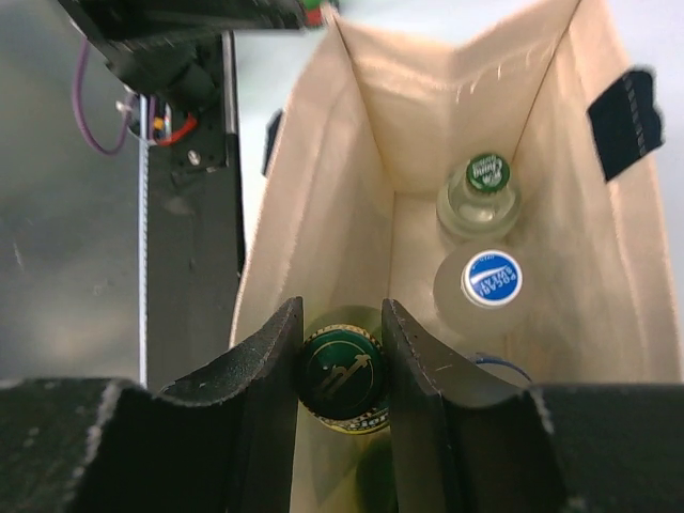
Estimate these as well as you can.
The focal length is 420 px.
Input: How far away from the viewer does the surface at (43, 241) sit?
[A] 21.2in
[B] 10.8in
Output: [A]
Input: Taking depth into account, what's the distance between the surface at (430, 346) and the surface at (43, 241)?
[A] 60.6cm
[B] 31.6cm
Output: [A]
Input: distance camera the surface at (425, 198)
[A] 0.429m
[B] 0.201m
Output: [A]
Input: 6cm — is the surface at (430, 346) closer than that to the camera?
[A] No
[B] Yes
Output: [A]
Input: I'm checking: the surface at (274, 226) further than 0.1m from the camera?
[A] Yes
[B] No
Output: [A]
